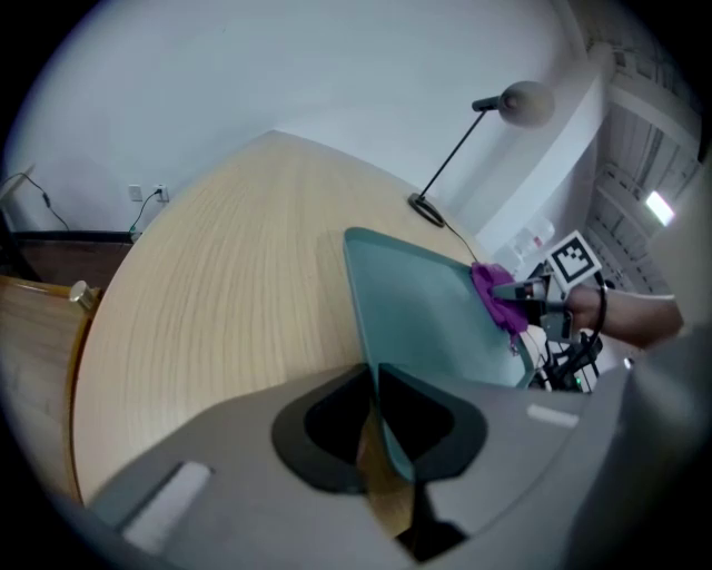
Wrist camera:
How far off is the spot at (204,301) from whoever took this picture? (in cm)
8.0cm.

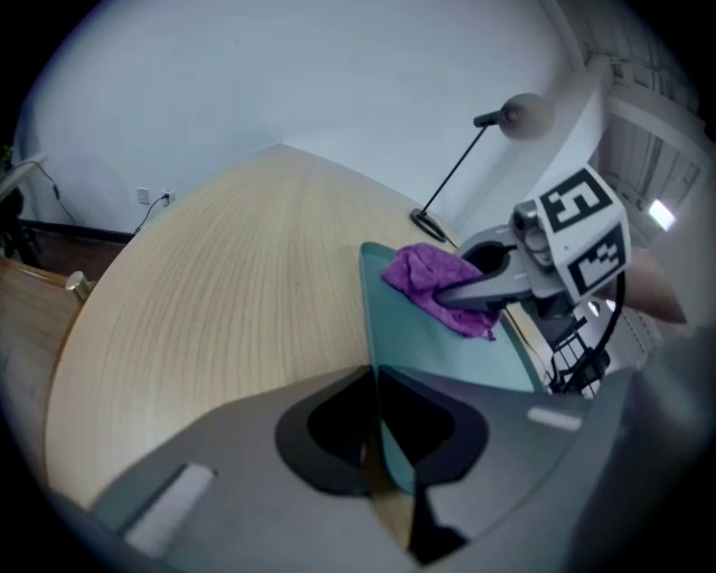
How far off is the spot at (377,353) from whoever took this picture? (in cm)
13.1cm.

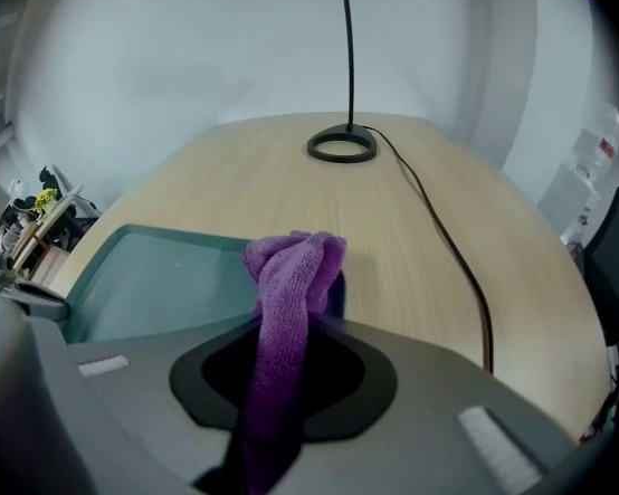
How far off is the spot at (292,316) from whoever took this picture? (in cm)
8.6cm.

